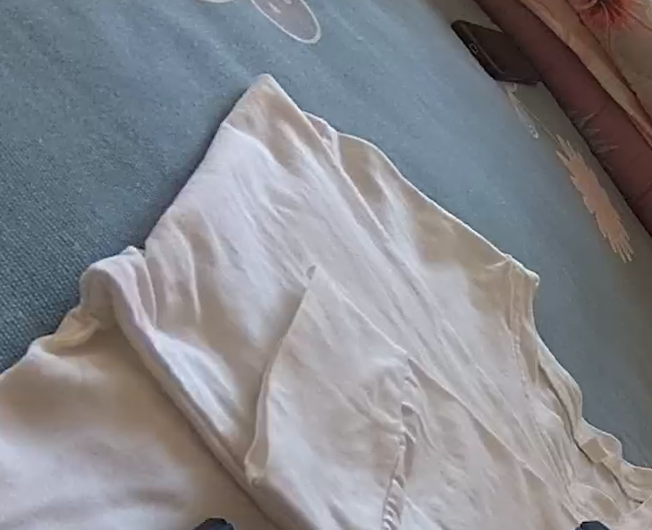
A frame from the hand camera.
[request] what depth is the spot at pixel x=494, y=303 at
Report lengths in centimeters. Roughly is fine. Number only.
[reply] 33
[request] I want to know how far the spot at pixel x=475, y=47 is from the camera. Report lengths in centimeters. Roughly is fine. Number only.
[reply] 63
[request] I need the actual distance from the spot at pixel x=643, y=384 to the spot at pixel x=487, y=251, not the on-screen one. Report lengths in centimeters. Roughly is fine. Number only.
[reply] 23
[request] Order the spot at pixel x=188, y=455 and the spot at pixel x=215, y=146 by distance to the camera: which is closest?
[reply] spot at pixel x=188, y=455
[request] Give me the depth of the spot at pixel x=173, y=132. Report lengths in centimeters. Roughly is fine. Number only.
[reply] 23
[request] Estimate the camera's range to the spot at pixel x=487, y=251. Report lengths in centimeters. Roughly is fine. Number only.
[reply] 34
[request] How far back from the lens is the spot at pixel x=643, y=384? Report lengths in centimeters. Roughly is fine. Number only.
[reply] 47
[request] Give the 3D distance separating the spot at pixel x=215, y=146 and the spot at pixel x=188, y=455. Report lengths in centimeters. Roughly is fine. Number only.
[reply] 11
